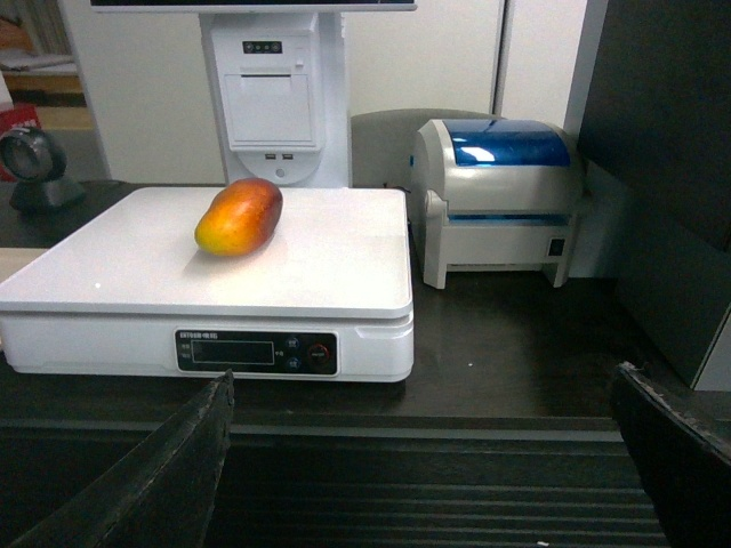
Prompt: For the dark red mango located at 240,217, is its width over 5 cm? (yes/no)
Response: yes

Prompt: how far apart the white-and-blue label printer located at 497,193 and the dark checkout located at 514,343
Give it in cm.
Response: Around 16.0 cm, point to point.

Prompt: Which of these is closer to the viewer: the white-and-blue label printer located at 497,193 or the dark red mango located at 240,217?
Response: Should be the dark red mango.

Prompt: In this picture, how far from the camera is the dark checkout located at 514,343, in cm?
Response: About 46.6 cm from the camera.

